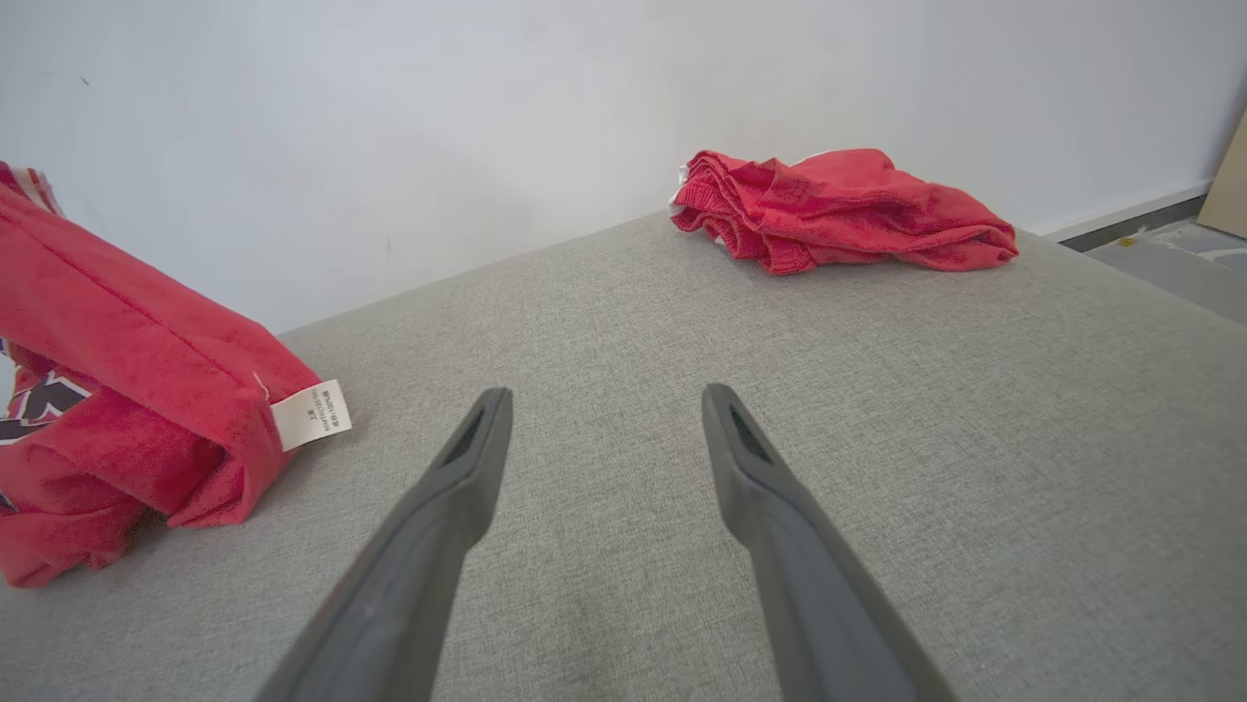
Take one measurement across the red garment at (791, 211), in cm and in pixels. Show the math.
Actual span ≈ 19.3 cm
Endpoints: (672, 213), (988, 209)
Span in the image = √((988 − 672)² + (213 − 209)²) = 316 px
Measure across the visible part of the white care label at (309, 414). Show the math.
Actual span ≈ 2.6 cm
Endpoints: (301, 390), (318, 438)
Span in the image = √((318 − 301)² + (438 − 390)²) = 51 px
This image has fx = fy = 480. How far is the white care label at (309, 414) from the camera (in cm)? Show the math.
Depth = focal length × actual span ÷ span in the image = 480 × 2.6 ÷ 51 = 24.5 cm
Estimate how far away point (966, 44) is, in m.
0.557
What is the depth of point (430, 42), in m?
0.462
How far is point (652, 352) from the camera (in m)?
0.251
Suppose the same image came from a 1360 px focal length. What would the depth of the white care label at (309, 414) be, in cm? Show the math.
Depth = focal length × actual span ÷ span in the image = 1360 × 2.6 ÷ 51 = 69.3 cm
